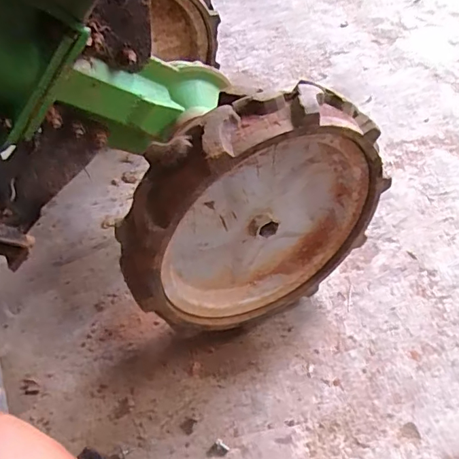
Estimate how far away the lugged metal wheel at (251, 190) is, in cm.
54.4
